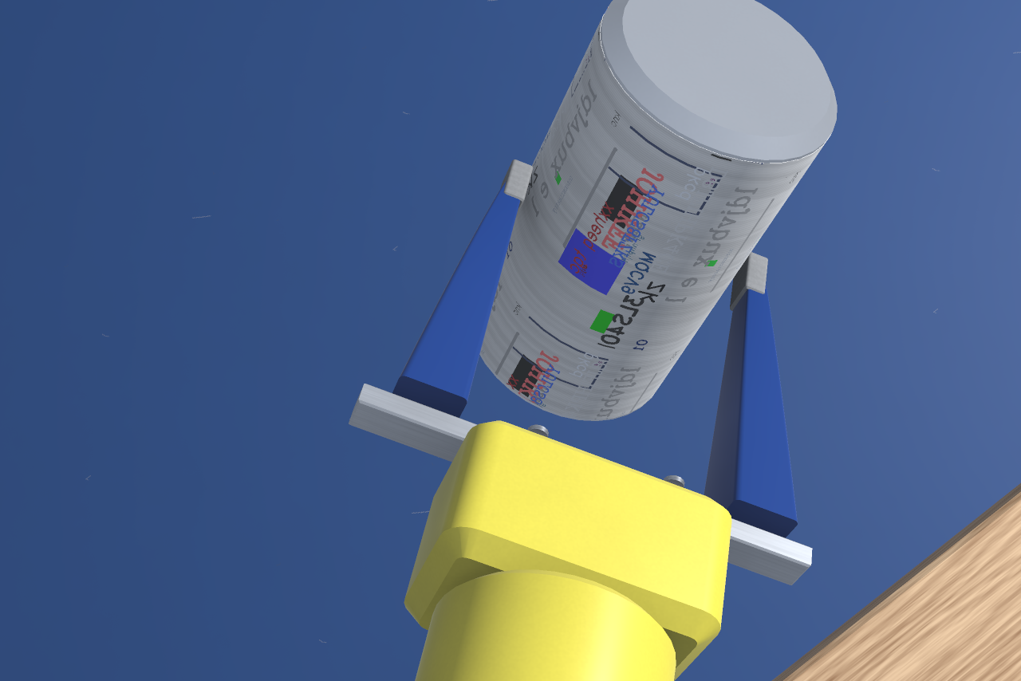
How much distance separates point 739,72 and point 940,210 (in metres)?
1.004

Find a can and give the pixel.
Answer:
(651, 197)

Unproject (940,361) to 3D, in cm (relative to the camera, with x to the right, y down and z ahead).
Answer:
(38.4, 1.9, 127.8)

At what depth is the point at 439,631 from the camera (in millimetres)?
298

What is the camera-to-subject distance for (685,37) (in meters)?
0.363

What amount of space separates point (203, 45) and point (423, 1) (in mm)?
217

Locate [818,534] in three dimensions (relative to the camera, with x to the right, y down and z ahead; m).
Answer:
(0.271, 0.171, 1.254)

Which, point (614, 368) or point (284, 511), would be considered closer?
point (614, 368)

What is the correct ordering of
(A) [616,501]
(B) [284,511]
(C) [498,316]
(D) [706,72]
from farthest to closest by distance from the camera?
(B) [284,511] → (C) [498,316] → (D) [706,72] → (A) [616,501]

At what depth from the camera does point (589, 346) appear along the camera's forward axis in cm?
40.4

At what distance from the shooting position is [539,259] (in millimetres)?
396

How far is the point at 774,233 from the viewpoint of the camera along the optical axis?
4.304ft

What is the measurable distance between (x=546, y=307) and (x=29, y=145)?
109.8cm

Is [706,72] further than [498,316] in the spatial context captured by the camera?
No

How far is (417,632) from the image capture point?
1.259 m

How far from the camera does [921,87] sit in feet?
4.367

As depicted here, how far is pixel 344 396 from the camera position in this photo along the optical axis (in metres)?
1.306

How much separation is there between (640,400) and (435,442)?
0.376 ft
